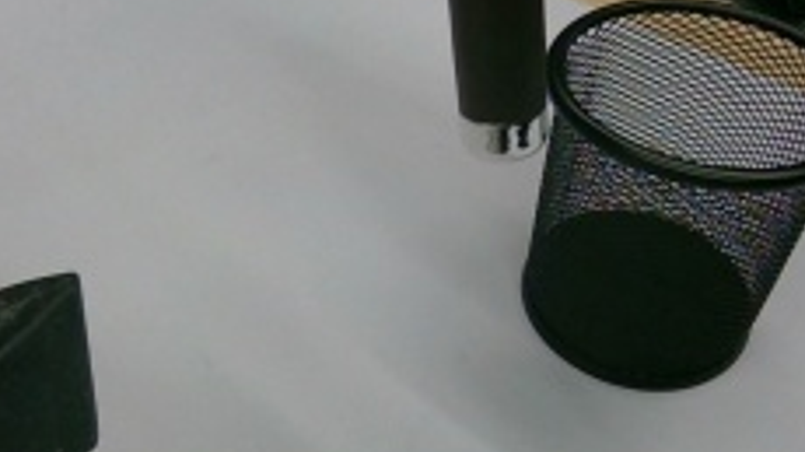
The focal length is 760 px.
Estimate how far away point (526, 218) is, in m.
0.316
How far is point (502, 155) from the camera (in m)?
0.162
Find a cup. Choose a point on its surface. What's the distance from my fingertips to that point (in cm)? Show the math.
Where the fingertips would meet: pixel (450, 296), depth ≈ 11.2 cm
Cup: pixel (715, 103), depth ≈ 25.2 cm
Forward = object depth − fingertip depth = 25.2 − 11.2 = 14.0 cm
Right of the fingertips ≈ 9.9 cm
Down from the fingertips ≈ -5.6 cm
Distance = √(forward² + right² + down²) = √(14.0² + 9.9² + (-5.6)²) = 18.0 cm
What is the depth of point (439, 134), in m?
0.353
